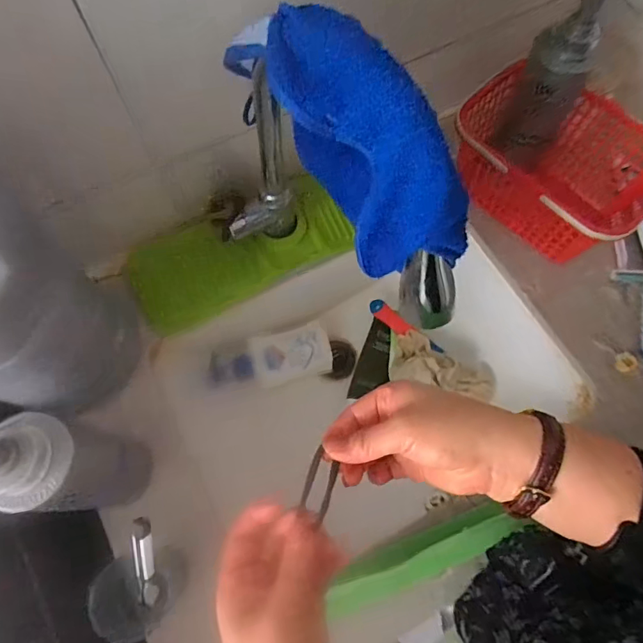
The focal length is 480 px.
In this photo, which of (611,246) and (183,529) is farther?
(611,246)

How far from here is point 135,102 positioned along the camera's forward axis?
0.44m

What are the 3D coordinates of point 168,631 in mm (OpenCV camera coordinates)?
(-142, 289, 451)

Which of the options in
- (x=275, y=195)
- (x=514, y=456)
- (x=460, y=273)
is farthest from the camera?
(x=460, y=273)

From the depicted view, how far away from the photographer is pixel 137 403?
0.52 meters

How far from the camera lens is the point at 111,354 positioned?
47.6 cm

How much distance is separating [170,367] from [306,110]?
342mm

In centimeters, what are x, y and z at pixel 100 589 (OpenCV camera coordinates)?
(-18.2, 22.1, 39.9)

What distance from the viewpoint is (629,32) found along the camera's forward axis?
0.56 metres

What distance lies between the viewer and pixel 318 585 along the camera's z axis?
0.30 m

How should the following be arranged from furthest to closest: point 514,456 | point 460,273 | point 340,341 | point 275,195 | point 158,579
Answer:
point 340,341 → point 460,273 → point 275,195 → point 158,579 → point 514,456

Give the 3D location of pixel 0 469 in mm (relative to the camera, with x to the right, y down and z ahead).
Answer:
(-206, 95, 311)

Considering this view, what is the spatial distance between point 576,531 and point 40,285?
15.51 inches

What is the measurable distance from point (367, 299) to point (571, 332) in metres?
0.27

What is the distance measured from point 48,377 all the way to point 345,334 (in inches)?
16.19

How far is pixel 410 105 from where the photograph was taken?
306 mm

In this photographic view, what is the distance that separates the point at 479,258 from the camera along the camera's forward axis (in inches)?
24.48

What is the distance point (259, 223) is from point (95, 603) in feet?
1.28

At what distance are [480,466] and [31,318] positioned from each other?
0.33 meters

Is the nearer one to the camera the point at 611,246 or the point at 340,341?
the point at 611,246

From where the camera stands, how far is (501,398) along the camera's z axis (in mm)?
646

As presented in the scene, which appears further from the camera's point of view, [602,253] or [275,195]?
[602,253]

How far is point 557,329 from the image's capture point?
587 mm
